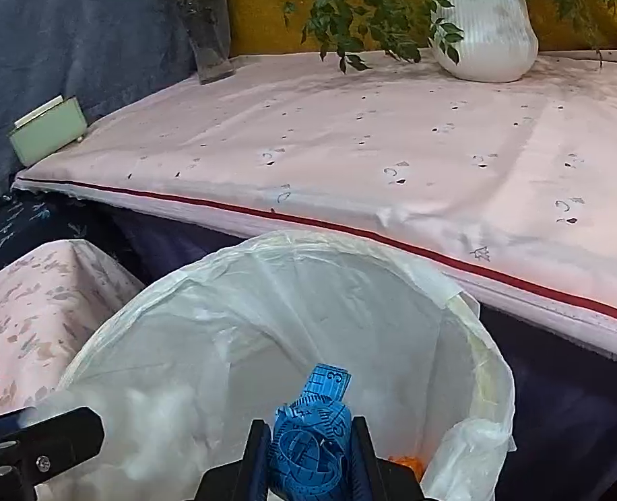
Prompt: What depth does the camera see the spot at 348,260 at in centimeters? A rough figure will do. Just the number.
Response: 27

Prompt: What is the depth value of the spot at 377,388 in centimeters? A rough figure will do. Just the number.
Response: 31

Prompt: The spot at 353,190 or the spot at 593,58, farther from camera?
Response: spot at 593,58

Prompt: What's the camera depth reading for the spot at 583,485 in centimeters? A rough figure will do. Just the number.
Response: 36

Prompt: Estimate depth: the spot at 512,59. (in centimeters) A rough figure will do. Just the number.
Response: 48

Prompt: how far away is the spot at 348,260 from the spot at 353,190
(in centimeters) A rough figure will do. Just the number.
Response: 5

